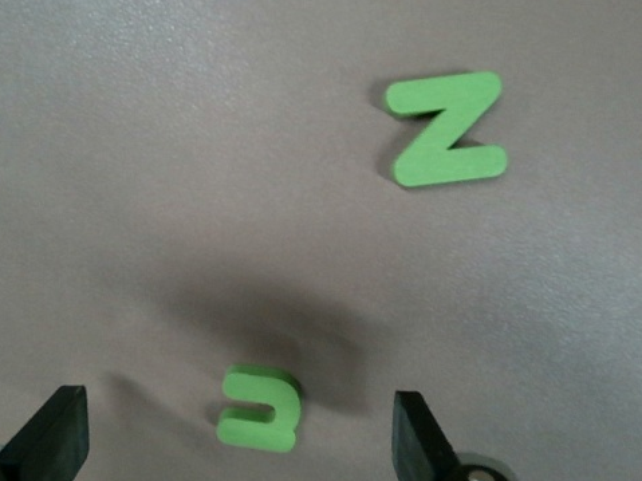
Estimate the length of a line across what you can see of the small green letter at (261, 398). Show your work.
Real size: about 2.5 cm
Edges: (255, 447), (266, 367)
Apparent size = sqrt((266 - 255)^2 + (447 - 367)^2) = 81 px
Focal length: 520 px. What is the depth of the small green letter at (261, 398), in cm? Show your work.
Depth = focal length * real size / apparent size = 520 * 2.5 / 81 = 16.0 cm
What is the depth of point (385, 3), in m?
0.15
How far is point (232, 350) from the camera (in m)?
0.16
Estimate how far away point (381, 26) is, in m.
0.15
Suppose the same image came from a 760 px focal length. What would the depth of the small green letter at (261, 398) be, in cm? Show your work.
Depth = focal length * real size / apparent size = 760 * 2.5 / 81 = 23.5 cm
